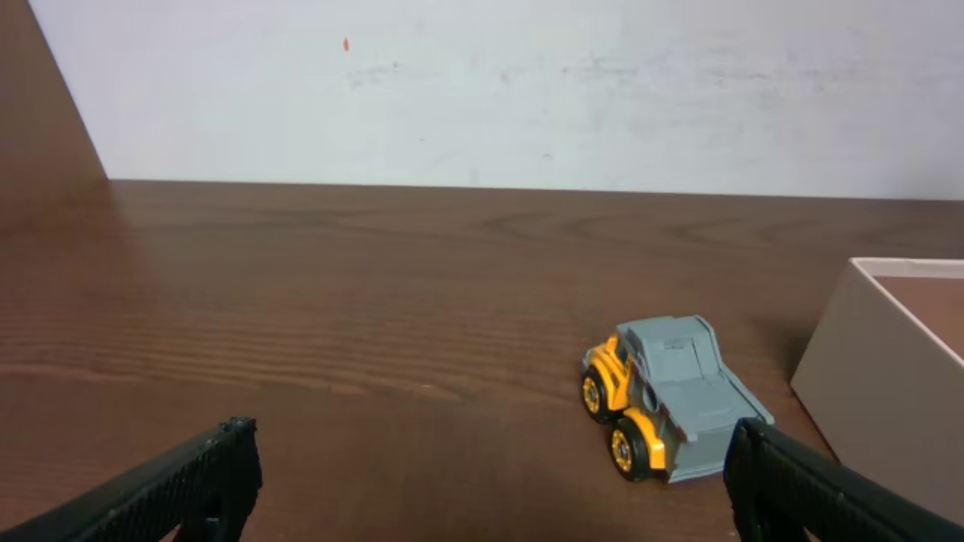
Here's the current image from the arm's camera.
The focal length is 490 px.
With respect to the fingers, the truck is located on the right.
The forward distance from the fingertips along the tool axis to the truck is 12 cm.
